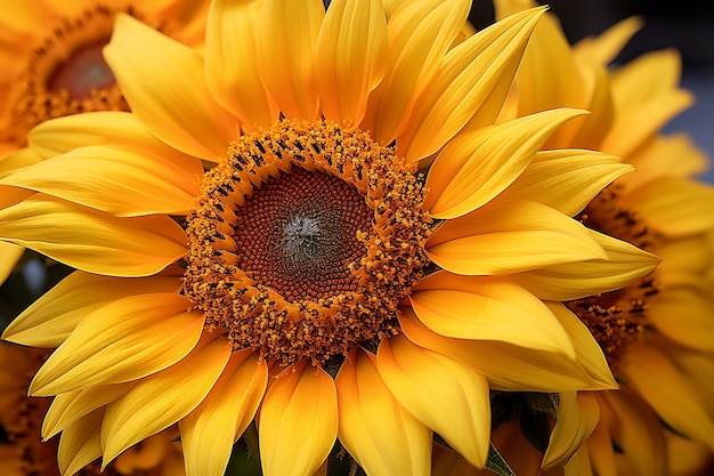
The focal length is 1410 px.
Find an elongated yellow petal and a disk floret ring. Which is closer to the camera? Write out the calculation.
Elongated yellow petal: at (506, 361), depth ≈ 34.5 cm
Disk floret ring: at (306, 242), depth ≈ 38.4 cm
Depths: 34.5 < 38.4
Answer: elongated yellow petal
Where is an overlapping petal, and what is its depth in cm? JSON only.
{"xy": [510, 240], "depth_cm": 35.7}
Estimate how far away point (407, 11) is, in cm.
38.5
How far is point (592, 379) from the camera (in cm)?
34.5
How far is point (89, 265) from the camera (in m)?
0.374
